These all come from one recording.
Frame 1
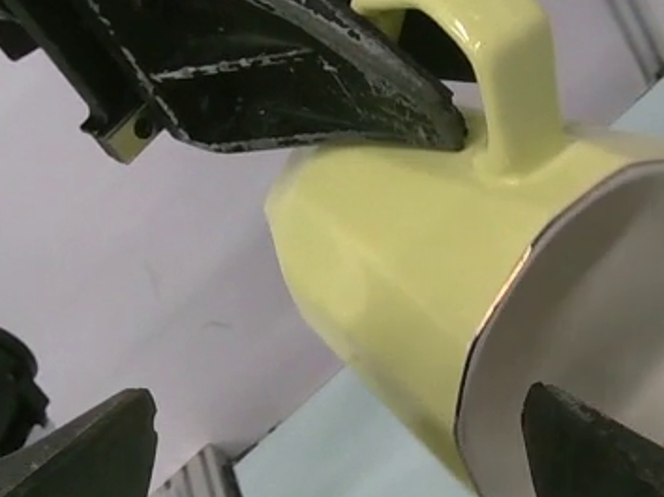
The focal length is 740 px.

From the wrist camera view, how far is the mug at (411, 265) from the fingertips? About 3.1 cm from the mug at (411, 265).
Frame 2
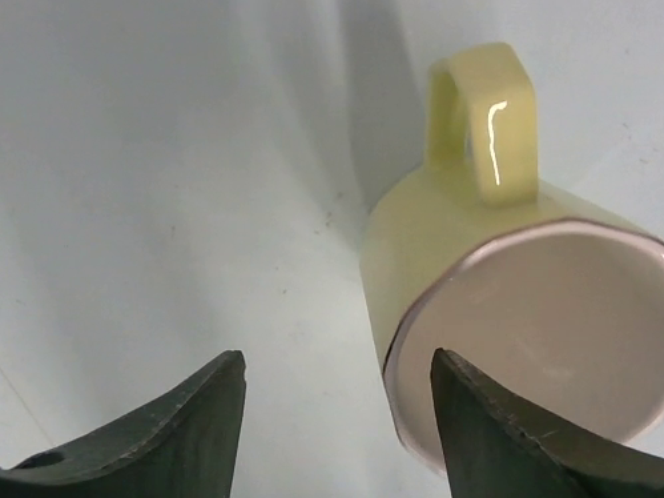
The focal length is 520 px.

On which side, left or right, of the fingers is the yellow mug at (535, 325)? Should be right.
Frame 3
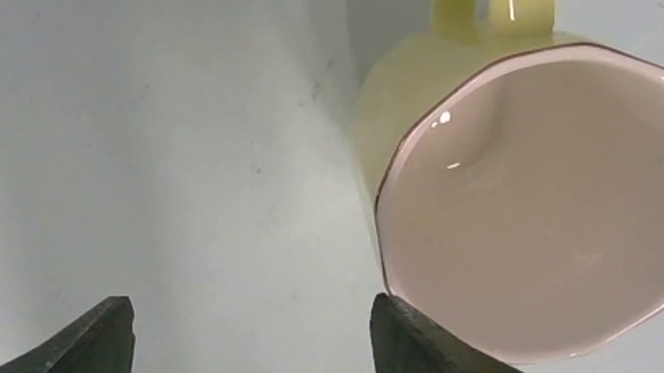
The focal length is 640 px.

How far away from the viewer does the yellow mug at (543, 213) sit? 20.3 cm or so.
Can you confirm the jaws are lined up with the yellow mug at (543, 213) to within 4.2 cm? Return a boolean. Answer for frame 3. false
